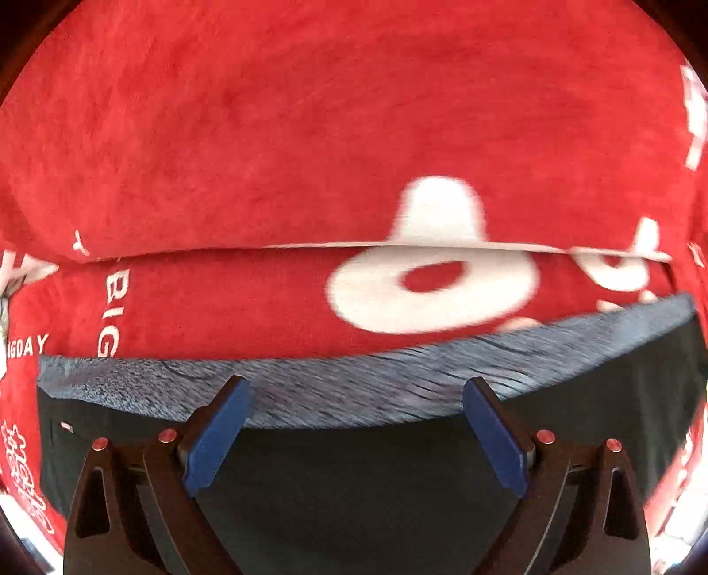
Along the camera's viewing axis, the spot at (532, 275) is 11.9 cm out.
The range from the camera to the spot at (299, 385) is 12.3 cm.
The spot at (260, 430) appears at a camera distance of 12.0 cm.
